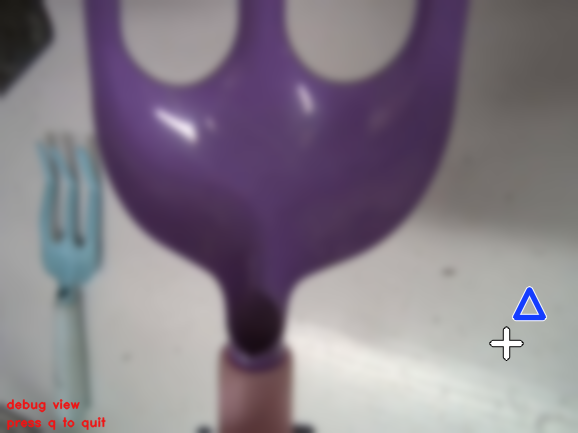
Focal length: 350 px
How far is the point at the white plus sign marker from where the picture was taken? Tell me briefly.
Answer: Roughly 6.7 inches.
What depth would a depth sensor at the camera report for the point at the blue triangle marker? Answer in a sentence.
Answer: The camera is 6.6 inches from the point at the blue triangle marker.
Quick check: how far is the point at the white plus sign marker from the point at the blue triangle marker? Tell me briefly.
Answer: Approximately 0.8 inches.
